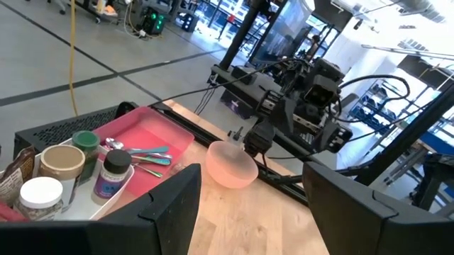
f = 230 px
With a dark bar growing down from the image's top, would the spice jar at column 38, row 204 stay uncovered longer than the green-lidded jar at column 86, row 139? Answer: yes
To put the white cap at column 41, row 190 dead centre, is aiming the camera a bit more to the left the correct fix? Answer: yes
